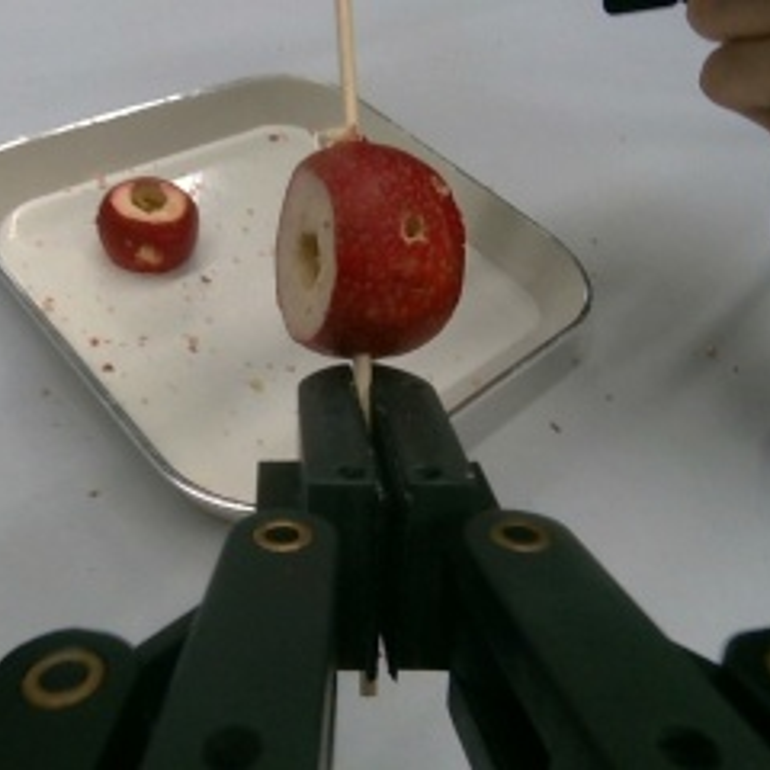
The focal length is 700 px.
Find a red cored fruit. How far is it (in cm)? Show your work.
Pixel: (149, 213)
Opposite edges: (97, 224), (197, 224)
Size in the image = 197 - 97 = 100 px
True size: about 2.8 cm
Distance from the camera = focal length * true size / size in the image = 700 * 2.8 / 100 = 19.6 cm
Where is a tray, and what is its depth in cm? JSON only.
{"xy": [171, 341], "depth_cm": 19.1}
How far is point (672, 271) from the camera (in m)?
0.255
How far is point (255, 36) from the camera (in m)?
0.323
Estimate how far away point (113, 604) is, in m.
0.146
